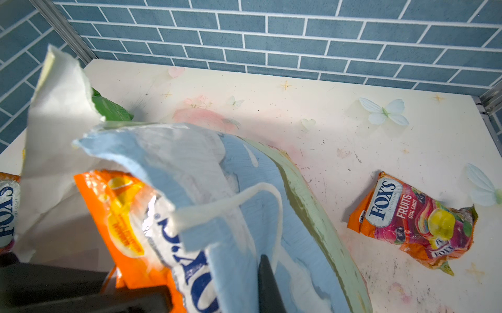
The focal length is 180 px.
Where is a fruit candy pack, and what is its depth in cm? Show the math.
Location: (398, 215)
Edges: (401, 250), (428, 196)
Span in the image = √((428 − 401)² + (250 − 196)²) = 60 px
True span ≈ 9.3 cm
Distance from the camera = focal length × true span / span in the image = 180 × 9.3 / 60 = 27.9 cm
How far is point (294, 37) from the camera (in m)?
0.44
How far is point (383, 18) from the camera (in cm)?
37.1
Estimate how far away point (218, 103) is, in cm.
47.3
